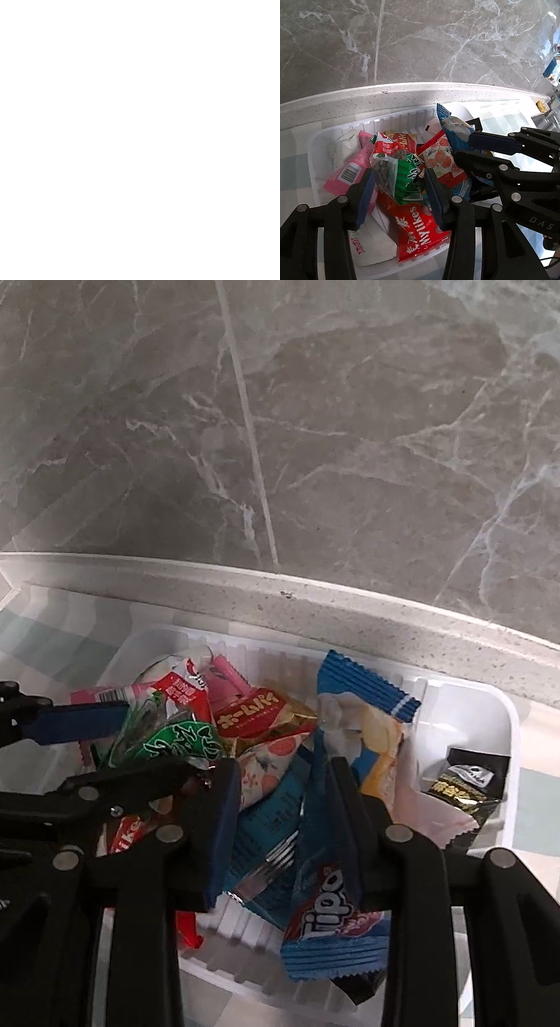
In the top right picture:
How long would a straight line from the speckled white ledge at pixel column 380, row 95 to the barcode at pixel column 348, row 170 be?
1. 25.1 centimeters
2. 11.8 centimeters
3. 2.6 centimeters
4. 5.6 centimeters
2

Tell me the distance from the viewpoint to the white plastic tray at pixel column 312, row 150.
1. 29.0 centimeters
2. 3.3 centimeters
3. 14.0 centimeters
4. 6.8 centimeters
3

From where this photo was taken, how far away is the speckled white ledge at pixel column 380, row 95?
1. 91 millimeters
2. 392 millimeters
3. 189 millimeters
3

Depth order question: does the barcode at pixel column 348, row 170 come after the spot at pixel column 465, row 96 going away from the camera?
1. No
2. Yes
1

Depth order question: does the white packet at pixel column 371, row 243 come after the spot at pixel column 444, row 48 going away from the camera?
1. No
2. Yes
1

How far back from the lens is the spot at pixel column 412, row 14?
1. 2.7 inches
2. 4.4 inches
2

